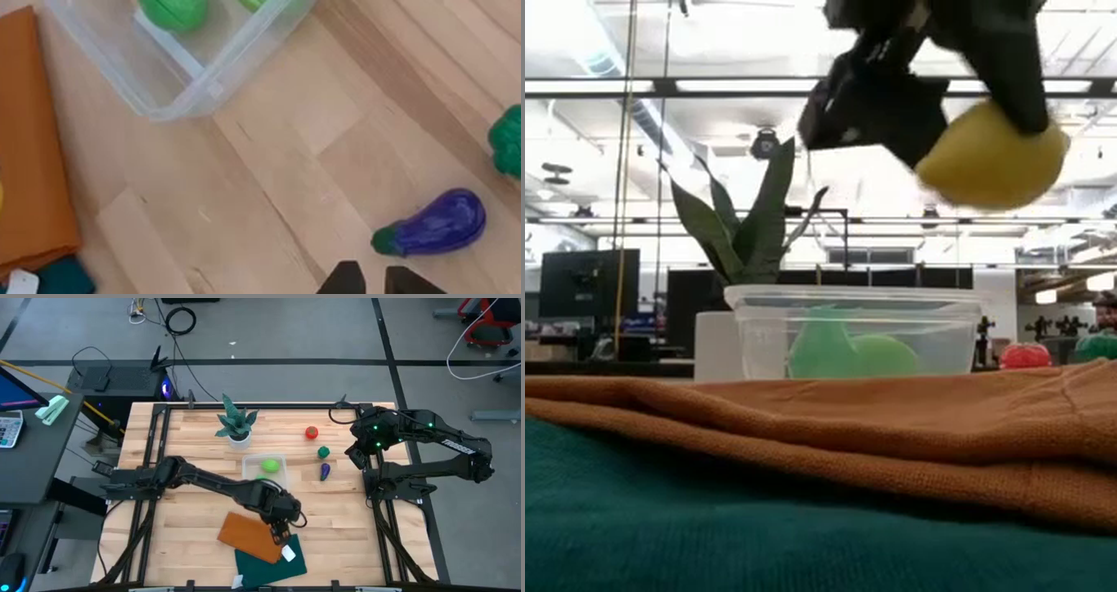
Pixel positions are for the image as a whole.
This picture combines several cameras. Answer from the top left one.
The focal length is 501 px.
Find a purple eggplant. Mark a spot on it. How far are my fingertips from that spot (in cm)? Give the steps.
Where the fingertips would meet: at (367, 288), depth ~ 10.9 cm
Purple eggplant: at (434, 222), depth ~ 30.8 cm
Forward = object depth - fingertip depth = 30.8 - 10.9 = 19.9 cm
Right of the fingertips ~ 6.1 cm
Down from the fingertips ~ -0.7 cm
Distance = sqrt(forward**2 + right**2 + down**2) = sqrt(19.9**2 + 6.1**2 + (-0.7)**2) = 20.8 cm
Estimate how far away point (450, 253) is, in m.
0.33
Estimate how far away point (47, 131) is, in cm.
42.4
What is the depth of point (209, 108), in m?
0.37
